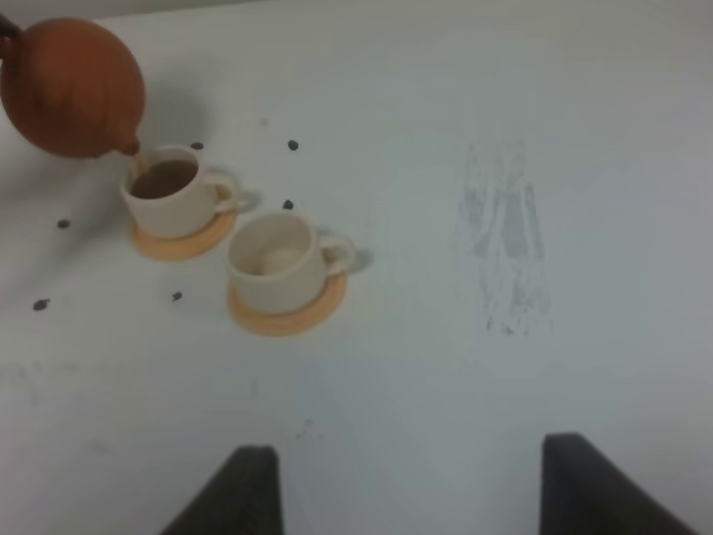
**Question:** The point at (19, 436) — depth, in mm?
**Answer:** 425 mm.

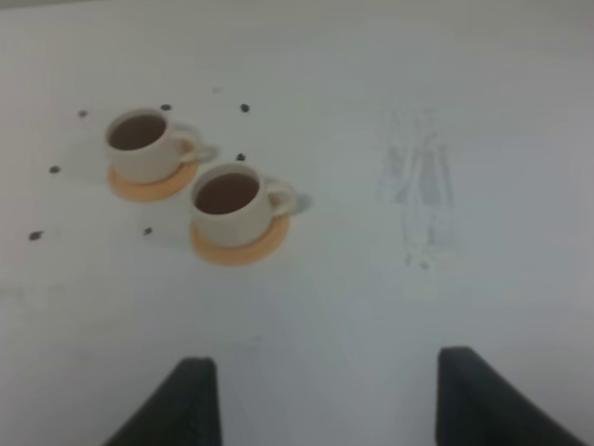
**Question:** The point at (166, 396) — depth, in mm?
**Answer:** 100 mm.

